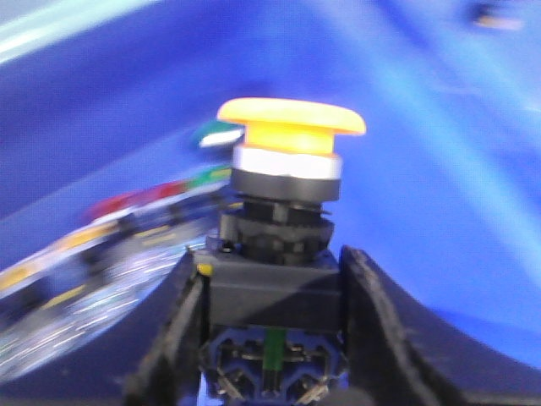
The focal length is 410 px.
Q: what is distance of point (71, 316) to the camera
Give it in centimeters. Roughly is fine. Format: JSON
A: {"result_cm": 32}
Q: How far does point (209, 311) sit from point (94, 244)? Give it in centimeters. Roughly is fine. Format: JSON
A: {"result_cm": 27}
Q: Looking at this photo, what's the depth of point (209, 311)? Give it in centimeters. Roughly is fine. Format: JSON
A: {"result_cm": 10}
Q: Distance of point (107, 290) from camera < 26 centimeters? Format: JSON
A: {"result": false}
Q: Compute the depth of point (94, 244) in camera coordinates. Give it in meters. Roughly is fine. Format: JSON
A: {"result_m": 0.34}
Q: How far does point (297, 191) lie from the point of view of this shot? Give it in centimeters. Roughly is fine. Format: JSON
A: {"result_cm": 10}
